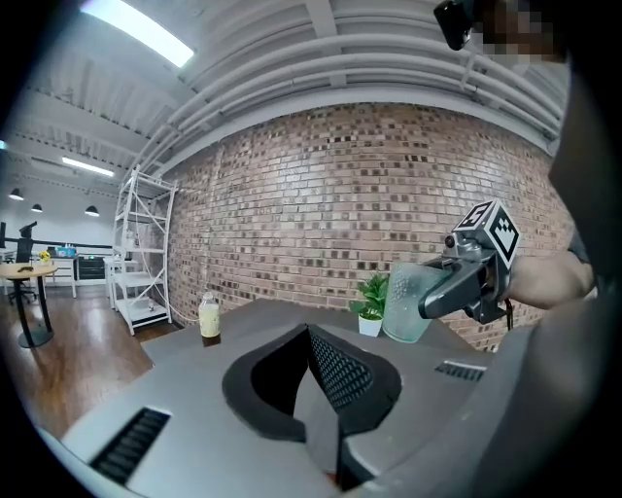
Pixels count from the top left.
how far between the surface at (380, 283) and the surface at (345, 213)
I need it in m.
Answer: 0.488
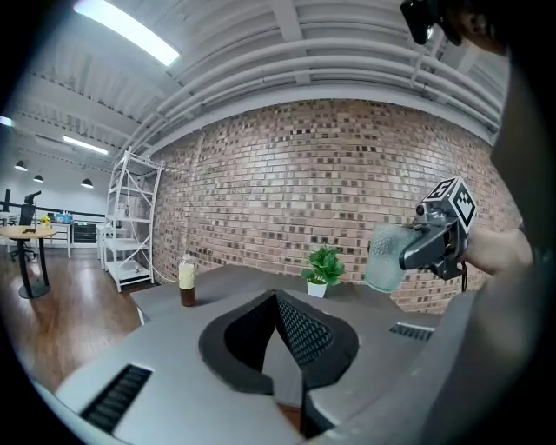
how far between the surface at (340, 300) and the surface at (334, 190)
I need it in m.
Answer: 0.704
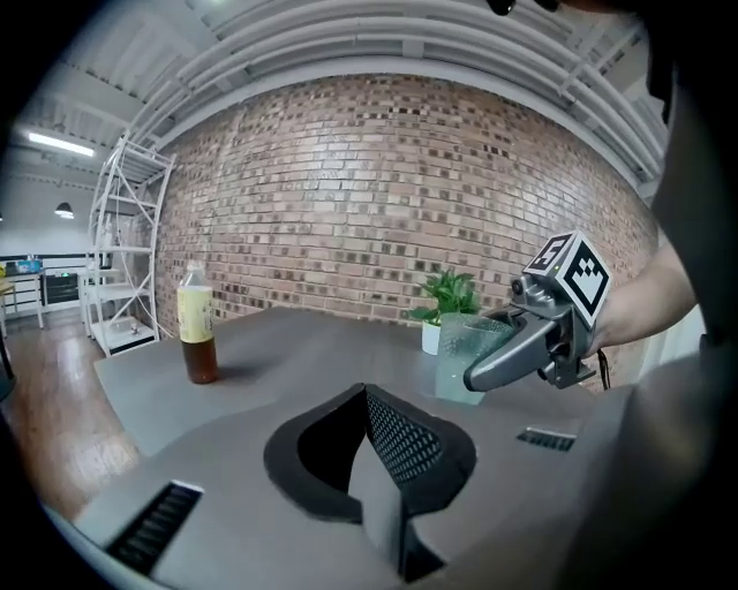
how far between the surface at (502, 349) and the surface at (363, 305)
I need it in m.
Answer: 0.714
